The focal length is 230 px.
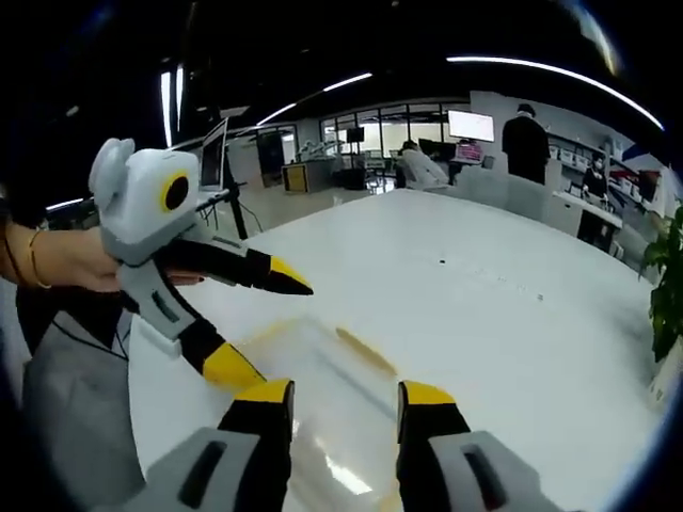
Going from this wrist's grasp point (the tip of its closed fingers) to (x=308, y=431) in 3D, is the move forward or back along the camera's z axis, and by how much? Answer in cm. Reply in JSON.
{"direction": "forward", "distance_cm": 4.3}

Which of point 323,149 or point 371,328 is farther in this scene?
point 323,149

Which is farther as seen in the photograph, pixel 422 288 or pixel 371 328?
pixel 422 288

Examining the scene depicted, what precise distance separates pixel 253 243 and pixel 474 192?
2.897 feet

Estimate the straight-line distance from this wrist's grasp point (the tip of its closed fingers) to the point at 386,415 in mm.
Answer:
102

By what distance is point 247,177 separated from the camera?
5.126m

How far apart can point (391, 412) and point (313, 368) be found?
0.329 feet

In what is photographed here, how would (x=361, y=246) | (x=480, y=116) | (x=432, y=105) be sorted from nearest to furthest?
(x=361, y=246), (x=480, y=116), (x=432, y=105)

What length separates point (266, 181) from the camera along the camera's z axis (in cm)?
530.7

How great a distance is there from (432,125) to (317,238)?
491.4cm

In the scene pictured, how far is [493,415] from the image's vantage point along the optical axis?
0.152 m

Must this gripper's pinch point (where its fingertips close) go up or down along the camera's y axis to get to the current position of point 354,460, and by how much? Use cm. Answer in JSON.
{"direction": "down", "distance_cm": 10.8}

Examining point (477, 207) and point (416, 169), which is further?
point (416, 169)

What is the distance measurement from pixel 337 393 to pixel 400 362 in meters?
0.079

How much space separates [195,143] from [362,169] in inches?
162.46

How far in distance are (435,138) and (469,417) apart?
519.2 cm

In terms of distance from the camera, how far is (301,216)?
9.841 ft

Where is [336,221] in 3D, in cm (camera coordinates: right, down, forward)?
(-1.9, -15.5, 66.9)

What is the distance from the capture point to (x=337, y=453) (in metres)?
0.150

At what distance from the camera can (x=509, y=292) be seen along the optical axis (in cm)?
31.1

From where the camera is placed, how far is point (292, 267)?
44.3 cm

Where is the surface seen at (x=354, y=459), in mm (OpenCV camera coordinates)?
(10, 162, 144)

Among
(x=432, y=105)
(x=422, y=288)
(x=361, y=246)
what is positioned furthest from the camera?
(x=432, y=105)

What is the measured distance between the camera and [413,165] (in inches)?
72.38

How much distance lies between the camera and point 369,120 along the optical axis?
455.2cm

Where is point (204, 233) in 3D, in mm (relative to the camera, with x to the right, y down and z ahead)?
(-121, -34, 167)

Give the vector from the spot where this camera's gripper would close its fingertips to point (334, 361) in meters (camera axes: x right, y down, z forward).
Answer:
(-0.021, 0.047, 0.117)
